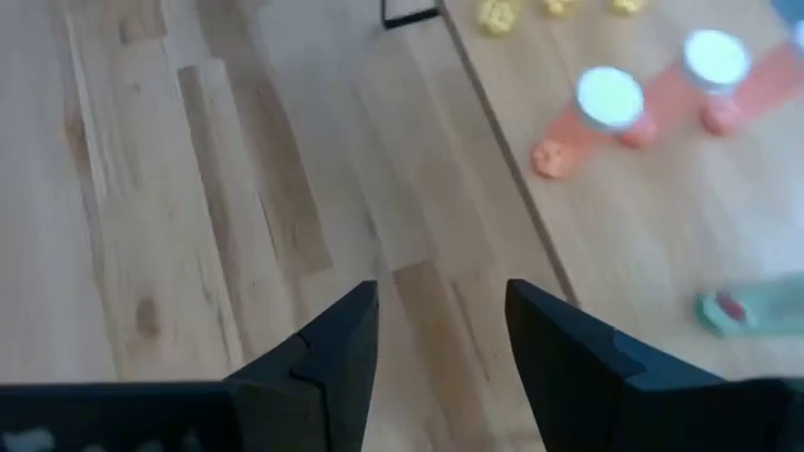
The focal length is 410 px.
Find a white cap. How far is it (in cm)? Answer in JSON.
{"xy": [609, 98], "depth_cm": 15.7}
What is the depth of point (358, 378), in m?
0.080
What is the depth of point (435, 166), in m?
0.372
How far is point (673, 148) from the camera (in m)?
0.227
